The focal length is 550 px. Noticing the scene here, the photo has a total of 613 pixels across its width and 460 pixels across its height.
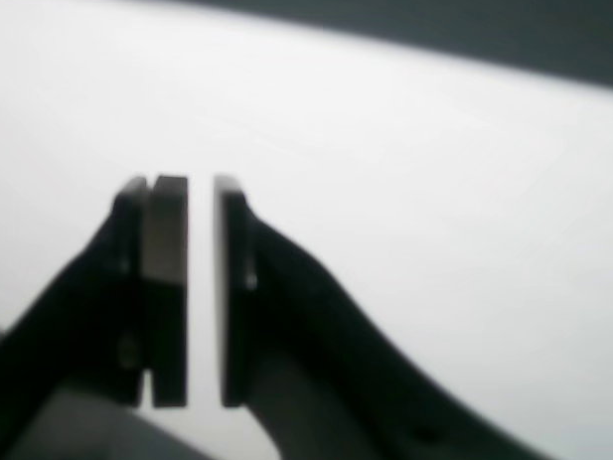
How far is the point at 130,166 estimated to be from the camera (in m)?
0.21

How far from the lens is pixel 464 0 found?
0.26 meters

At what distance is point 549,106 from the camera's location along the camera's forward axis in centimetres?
25.5

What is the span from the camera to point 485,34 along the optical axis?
0.26m

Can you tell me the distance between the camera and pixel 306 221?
0.724ft

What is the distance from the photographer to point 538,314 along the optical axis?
22.9 centimetres
